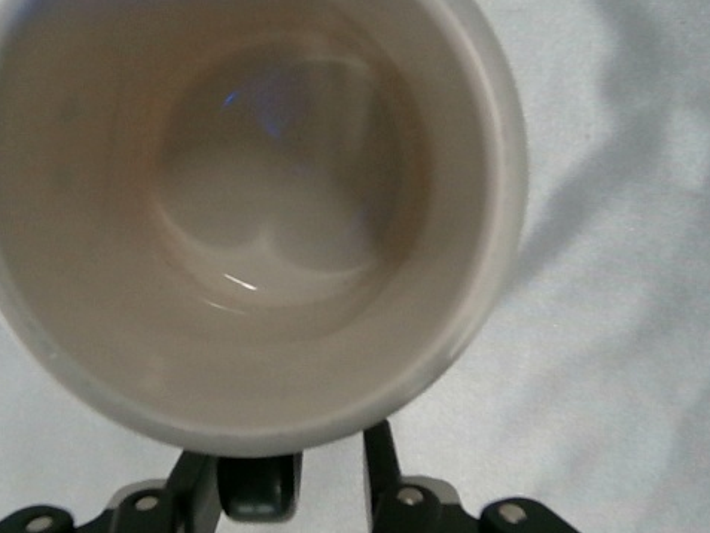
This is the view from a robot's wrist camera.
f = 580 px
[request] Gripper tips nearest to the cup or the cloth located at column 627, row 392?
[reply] cup
